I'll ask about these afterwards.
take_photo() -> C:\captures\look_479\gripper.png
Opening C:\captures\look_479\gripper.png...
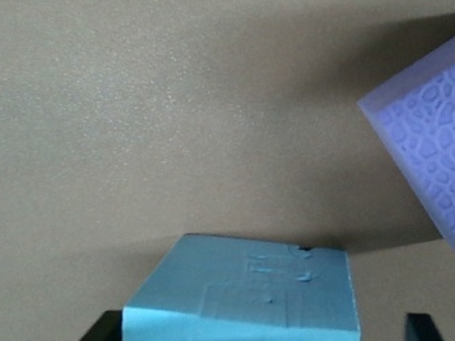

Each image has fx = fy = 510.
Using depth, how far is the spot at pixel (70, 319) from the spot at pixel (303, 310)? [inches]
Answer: 4.1
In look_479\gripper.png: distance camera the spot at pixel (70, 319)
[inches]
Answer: 8.0
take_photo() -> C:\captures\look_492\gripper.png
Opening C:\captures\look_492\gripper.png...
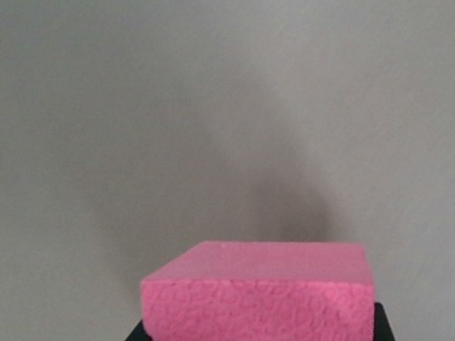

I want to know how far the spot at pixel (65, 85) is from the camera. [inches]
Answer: 8.7
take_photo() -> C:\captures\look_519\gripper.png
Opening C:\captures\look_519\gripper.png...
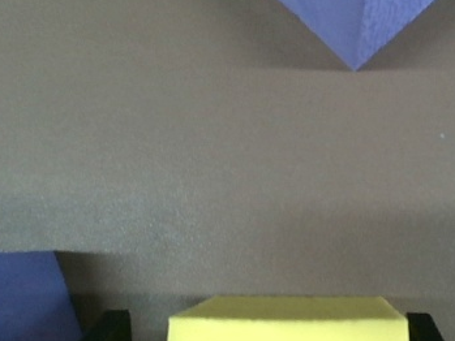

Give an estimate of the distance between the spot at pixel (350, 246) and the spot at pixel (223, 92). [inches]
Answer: 3.0
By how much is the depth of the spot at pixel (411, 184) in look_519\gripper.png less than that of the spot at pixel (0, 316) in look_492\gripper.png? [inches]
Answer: 1.9
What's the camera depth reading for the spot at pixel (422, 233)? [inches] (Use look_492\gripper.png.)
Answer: 7.8
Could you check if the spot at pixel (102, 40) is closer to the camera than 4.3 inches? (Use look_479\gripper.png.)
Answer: No
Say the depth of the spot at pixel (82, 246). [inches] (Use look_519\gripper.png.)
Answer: 8.0
